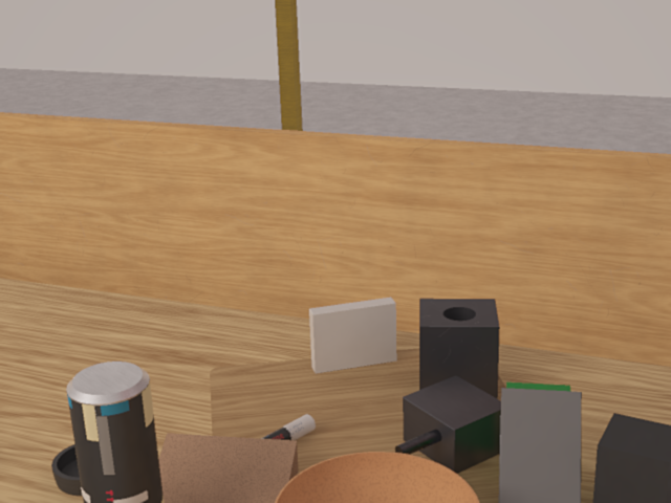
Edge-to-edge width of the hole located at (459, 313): 3 cm
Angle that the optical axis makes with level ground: 21°
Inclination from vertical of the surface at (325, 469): 8°
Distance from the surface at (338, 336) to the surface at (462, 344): 12 cm
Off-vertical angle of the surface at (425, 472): 13°
